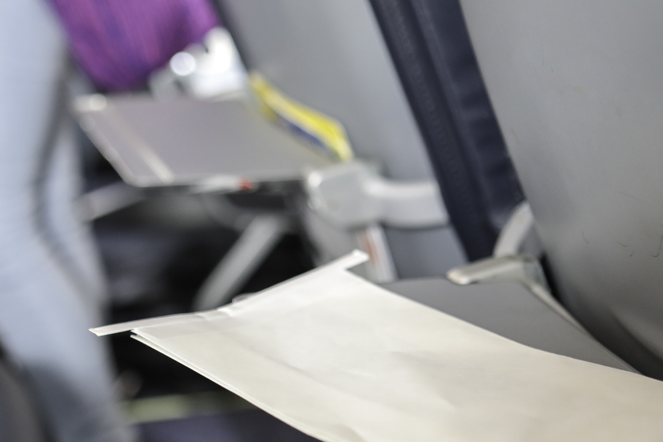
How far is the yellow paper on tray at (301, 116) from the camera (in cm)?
83.5
